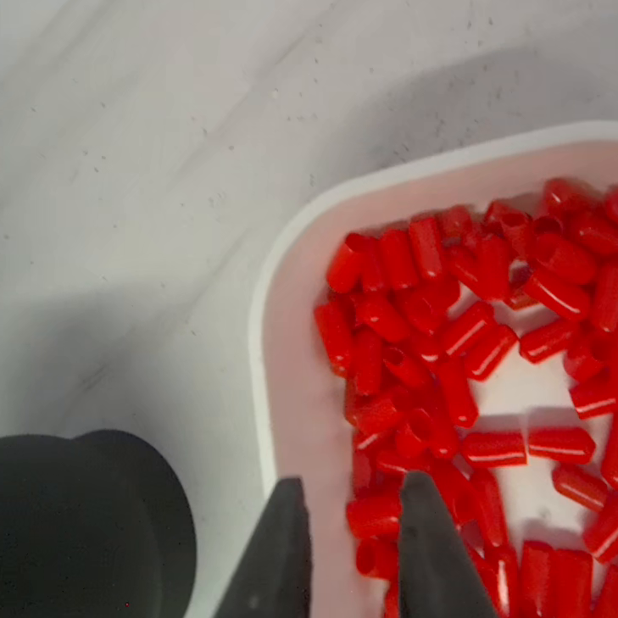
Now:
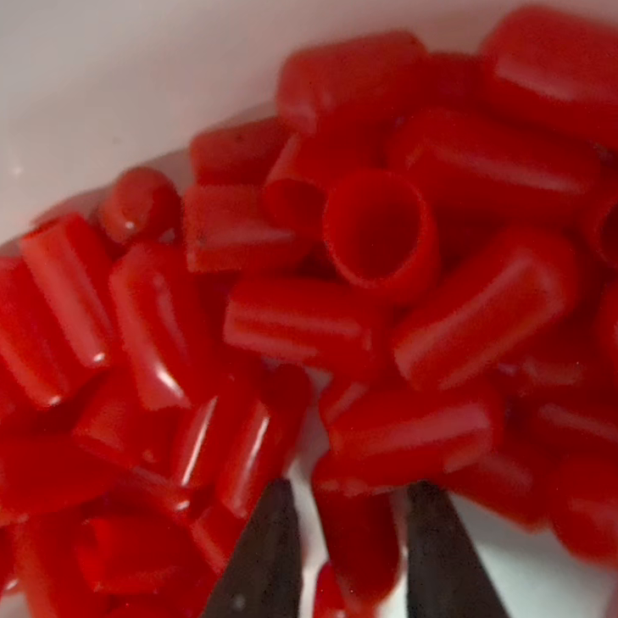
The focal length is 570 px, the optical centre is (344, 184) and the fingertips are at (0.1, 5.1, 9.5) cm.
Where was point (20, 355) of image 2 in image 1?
[397, 264]
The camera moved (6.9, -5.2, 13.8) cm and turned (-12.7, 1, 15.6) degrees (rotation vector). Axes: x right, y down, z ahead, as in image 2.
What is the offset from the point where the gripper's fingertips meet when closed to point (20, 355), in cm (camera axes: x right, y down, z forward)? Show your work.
Match in image 1: (397, 264)
Lens distortion: small
Corrected for the turn = (397, 264) rotated by (12.7, -1, -15.6) degrees = (389, 123)
Shift in x = 389 − 20 = 369 px
Pixels from centre = 389 − 344 = 45 px
Depth = (focal length × move right − pixels from centre × move ahead) / shift = (570 × 6.9 − 45 × 13.8) / 369 = (3933 − 621) / 369 = 3312 / 369 = 9.0 cm
Right of the camera ≈ -5.1 cm
Down from the camera ≈ 2.5 cm
From the fingertips = (right, down, depth) − fingertips = (-5.1, 2.5, 9.0) − (0.1, 5.1, 9.5) = (-5.2, -2.6, -0.5) cm
Between the fingers? no
